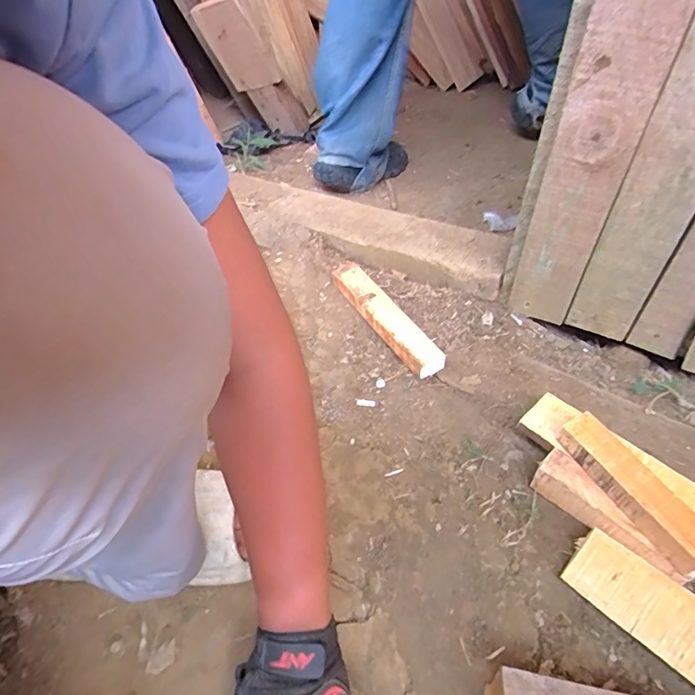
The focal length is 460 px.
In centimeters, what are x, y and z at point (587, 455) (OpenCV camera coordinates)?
(27.2, 12.2, 51.9)

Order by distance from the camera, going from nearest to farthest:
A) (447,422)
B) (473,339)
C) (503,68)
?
1. (447,422)
2. (473,339)
3. (503,68)

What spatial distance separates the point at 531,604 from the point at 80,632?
475 millimetres

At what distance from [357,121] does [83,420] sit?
1068 mm

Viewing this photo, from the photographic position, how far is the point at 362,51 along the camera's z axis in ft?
3.229

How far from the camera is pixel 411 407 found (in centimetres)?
66.6

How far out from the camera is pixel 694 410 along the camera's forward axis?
66.0 cm

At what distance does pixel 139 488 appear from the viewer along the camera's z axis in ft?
0.593

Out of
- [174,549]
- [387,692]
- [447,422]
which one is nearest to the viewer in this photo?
[174,549]

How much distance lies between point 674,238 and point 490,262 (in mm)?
262

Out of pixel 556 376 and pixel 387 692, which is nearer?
pixel 387 692

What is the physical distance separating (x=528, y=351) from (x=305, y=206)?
0.537 meters

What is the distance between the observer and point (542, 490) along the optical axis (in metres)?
0.548

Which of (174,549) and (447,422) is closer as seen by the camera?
(174,549)

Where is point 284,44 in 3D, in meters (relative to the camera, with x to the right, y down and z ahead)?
(-0.189, -0.913, 1.382)

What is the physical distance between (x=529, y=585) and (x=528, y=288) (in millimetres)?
424

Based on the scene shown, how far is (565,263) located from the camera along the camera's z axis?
25.48 inches

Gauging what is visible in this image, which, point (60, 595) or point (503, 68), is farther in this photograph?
point (503, 68)

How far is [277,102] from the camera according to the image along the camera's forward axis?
133.4 centimetres

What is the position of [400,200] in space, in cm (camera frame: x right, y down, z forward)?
(13.2, -36.7, 114.6)

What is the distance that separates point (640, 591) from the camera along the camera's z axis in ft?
1.471

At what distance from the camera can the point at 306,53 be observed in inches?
55.89

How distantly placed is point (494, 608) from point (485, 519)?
3.85 inches
